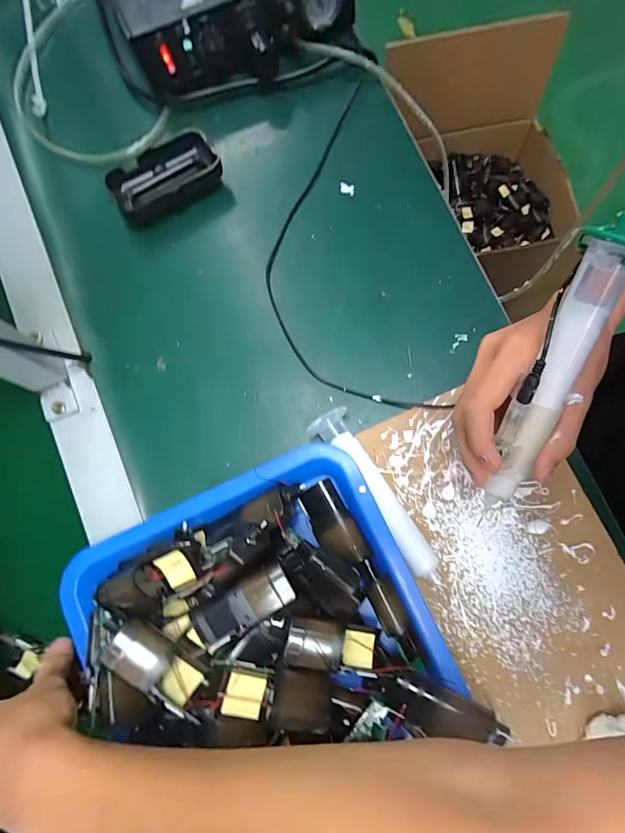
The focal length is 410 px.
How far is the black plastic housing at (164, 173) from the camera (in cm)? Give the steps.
Endpoints: (117, 207), (217, 154)
Actual span ≈ 11.5 cm
Span in pixels = sqrt((217 - 117)^2 + (207 - 154)^2) = 113 px
Distance from the camera = focal length * actual span / span in pixels = 410 * 11.5 / 113 = 41.7 cm
